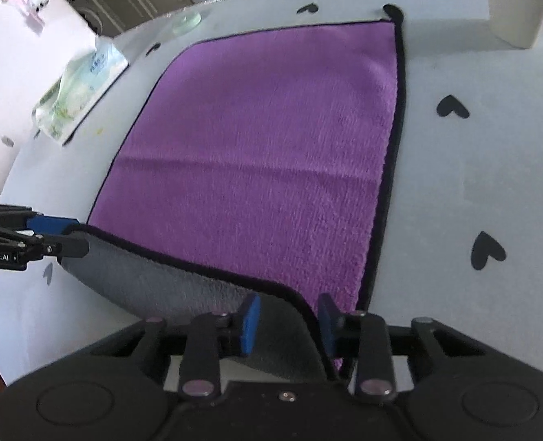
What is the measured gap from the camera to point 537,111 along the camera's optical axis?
0.536ft

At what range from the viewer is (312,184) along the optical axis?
21.0 cm

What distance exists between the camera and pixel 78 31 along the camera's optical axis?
0.89 meters

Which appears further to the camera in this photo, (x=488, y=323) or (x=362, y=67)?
(x=362, y=67)

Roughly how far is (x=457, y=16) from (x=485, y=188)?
21.7 centimetres

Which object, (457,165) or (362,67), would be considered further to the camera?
(362,67)

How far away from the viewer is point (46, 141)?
459 mm

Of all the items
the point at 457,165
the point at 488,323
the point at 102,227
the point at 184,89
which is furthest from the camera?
the point at 184,89

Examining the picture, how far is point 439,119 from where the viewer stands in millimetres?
195

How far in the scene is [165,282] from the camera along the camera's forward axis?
209 millimetres

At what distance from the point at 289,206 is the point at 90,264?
18.7 centimetres

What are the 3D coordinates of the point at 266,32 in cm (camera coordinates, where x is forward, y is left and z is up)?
(30.2, 0.8, 21.6)

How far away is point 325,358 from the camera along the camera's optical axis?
0.457 ft

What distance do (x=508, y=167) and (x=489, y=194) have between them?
0.094ft

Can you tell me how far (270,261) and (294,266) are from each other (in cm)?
1.8

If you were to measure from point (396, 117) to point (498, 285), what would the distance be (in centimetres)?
13.9

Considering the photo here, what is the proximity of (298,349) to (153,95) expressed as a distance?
331 mm

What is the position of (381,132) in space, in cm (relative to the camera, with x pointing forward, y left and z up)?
(20.4, -7.9, 6.4)

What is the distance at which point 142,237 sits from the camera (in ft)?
0.83

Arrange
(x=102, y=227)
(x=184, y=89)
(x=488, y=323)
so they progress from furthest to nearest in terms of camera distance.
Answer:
(x=184, y=89) > (x=102, y=227) > (x=488, y=323)

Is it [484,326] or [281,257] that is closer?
[484,326]

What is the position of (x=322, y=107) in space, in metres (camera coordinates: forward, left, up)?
(0.231, -0.040, 0.091)

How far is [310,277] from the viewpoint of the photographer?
18.6 cm
